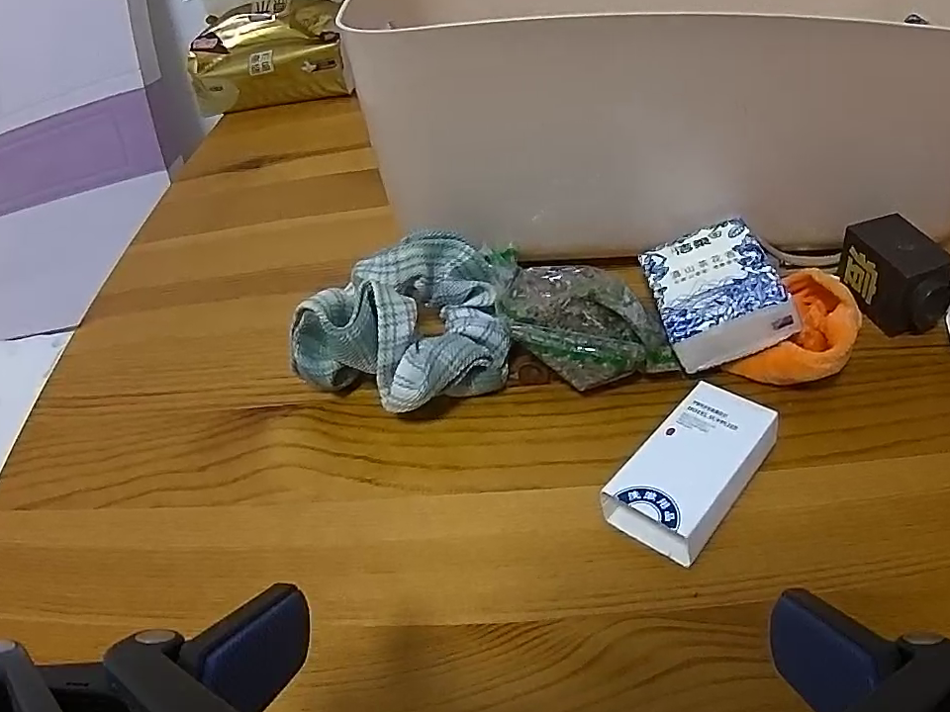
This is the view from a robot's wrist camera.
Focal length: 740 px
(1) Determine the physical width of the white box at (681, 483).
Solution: 3.4 cm wide.
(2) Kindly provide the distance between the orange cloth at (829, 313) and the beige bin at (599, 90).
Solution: ~12.3 cm
